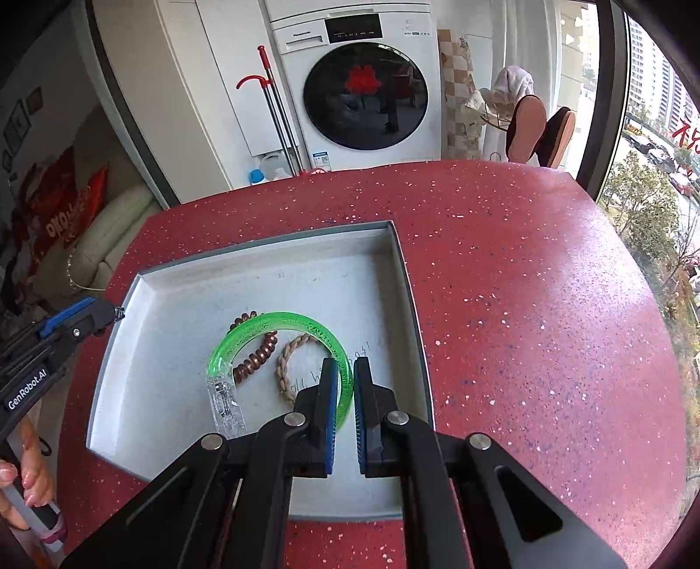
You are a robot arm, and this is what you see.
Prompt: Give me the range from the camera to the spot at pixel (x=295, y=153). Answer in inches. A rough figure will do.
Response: 41 in

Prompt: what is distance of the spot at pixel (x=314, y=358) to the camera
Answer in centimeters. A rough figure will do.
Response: 19 cm

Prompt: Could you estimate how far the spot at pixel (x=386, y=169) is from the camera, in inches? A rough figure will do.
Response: 13 in

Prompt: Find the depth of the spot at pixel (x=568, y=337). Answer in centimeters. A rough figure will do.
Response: 16 cm

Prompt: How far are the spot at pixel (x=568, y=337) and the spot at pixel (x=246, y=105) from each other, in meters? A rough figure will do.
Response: 1.27 m

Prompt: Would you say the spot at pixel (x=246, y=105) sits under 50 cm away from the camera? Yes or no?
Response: No

